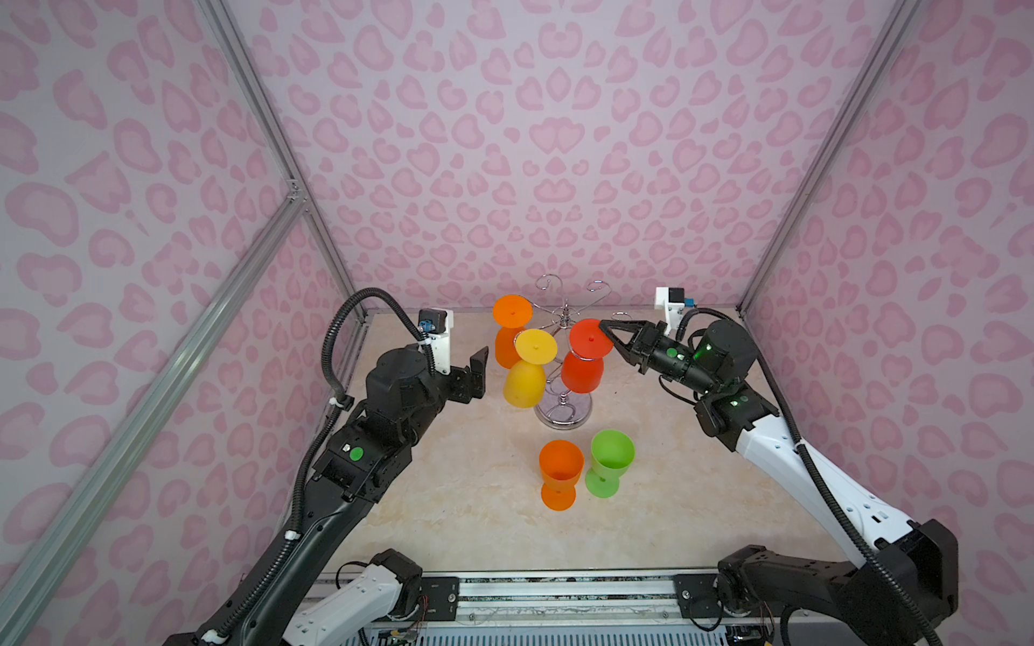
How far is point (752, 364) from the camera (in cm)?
54.4
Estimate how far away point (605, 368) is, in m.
0.78
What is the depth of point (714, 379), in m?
0.57
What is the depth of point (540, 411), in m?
0.98
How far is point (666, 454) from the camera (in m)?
0.94
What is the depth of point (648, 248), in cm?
110.8
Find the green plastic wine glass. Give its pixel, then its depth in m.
(613, 450), 0.824 m
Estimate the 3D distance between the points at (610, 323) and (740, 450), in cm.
26.8
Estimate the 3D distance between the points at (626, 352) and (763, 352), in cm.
75.5
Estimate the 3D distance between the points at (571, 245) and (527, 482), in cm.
62.0
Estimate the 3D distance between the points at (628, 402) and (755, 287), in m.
0.54
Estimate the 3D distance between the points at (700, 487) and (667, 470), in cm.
7.5
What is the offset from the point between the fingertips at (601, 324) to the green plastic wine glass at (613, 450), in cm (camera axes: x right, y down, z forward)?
4.8, 25.2, 13.8
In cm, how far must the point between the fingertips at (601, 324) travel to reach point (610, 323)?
1.7
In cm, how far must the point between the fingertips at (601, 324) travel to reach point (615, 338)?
3.9
